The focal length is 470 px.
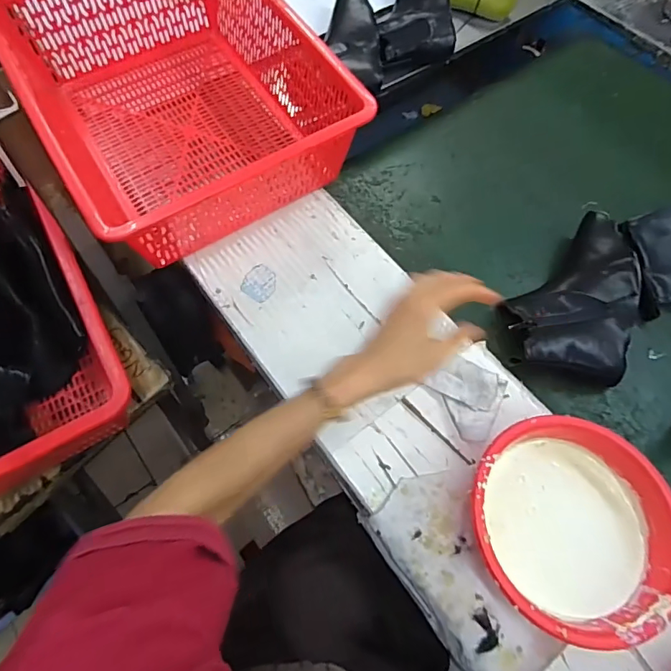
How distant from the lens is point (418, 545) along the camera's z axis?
1.674 feet

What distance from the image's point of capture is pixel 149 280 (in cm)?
94.4

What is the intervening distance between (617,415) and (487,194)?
0.39 m

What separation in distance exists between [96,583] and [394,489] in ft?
1.13

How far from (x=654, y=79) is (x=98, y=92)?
1042mm

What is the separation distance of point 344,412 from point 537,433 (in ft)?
0.68

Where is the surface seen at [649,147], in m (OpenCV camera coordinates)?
(0.635, -0.383, 0.950)

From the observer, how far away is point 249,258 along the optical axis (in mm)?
644

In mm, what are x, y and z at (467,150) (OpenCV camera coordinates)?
(226, -319, 795)

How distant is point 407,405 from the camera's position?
57.1 centimetres

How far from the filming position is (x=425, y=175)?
77.8cm

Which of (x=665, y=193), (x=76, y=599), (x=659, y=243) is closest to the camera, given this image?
(x=76, y=599)

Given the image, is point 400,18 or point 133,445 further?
point 133,445

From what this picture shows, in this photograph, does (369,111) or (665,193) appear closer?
(369,111)

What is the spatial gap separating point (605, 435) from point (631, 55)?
33.94 inches

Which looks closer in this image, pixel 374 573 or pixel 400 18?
pixel 374 573

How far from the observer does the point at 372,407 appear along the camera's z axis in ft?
1.86

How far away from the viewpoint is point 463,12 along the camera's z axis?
36.05 inches

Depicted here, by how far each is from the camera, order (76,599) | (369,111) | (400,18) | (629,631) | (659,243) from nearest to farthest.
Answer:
(76,599), (629,631), (369,111), (659,243), (400,18)

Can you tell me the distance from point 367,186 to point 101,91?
1.542ft

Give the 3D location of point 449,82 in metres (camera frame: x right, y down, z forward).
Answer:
(0.337, -0.752, 1.354)

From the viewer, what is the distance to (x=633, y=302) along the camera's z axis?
61.8 centimetres

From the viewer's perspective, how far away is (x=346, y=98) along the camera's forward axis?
23.34 inches
